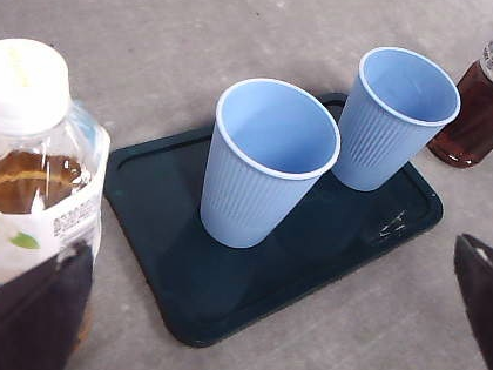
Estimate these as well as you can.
**How far are you from the pale bottle near 18,176? Measure from the fingertips.**
11.2cm.

